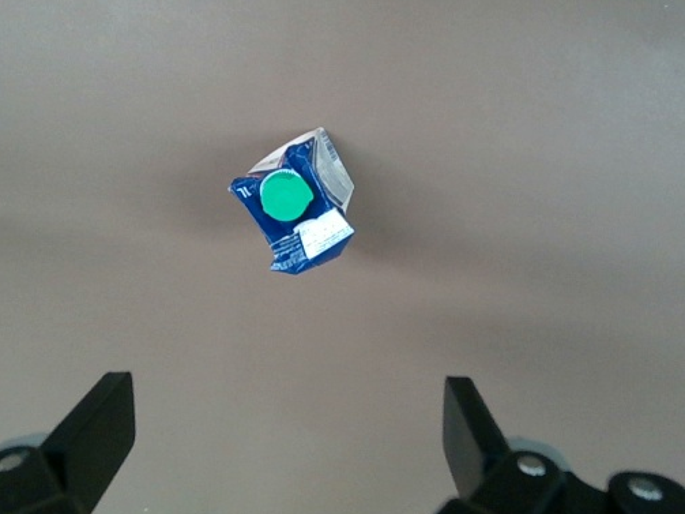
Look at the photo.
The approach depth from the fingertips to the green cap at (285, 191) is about 18.6 centimetres.
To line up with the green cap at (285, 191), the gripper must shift left.
